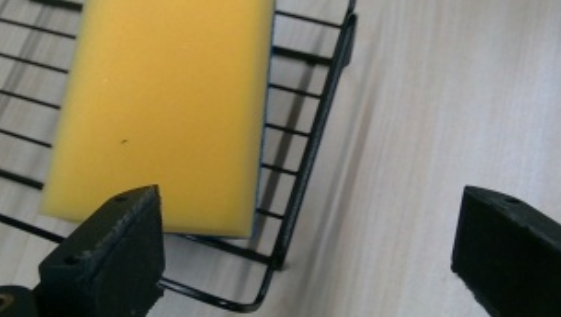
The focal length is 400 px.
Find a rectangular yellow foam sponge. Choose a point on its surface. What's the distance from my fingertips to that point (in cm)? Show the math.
Where the fingertips would meet: pixel (308, 211), depth ≈ 11.4 cm
Rectangular yellow foam sponge: pixel (160, 124), depth ≈ 13.5 cm
Forward = object depth − fingertip depth = 13.5 − 11.4 = 2.1 cm
Right of the fingertips ≈ -4.8 cm
Down from the fingertips ≈ -2.8 cm
Distance = √(forward² + right² + down²) = √(2.1² + (-4.8)² + (-2.8)²) = 5.9 cm
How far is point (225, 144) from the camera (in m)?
0.13
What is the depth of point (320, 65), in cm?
20.8
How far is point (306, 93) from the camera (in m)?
0.20
